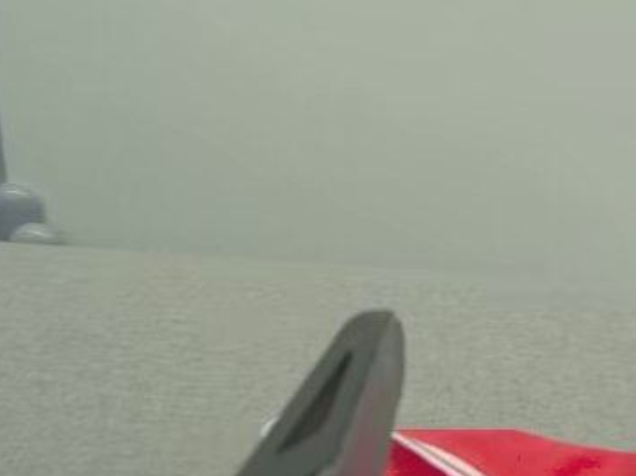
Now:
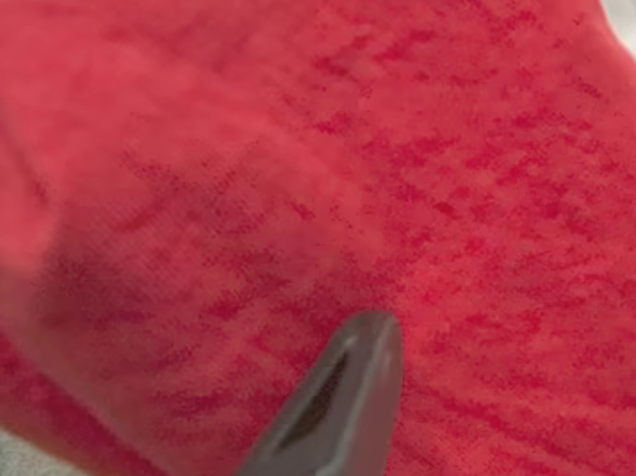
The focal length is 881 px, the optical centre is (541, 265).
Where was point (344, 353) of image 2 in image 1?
out of view
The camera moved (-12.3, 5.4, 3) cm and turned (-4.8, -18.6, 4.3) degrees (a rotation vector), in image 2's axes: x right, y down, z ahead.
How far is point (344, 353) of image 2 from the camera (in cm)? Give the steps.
Same point in image 1: out of view, so can't triangulate
Depth by eye ~ 9.8 cm
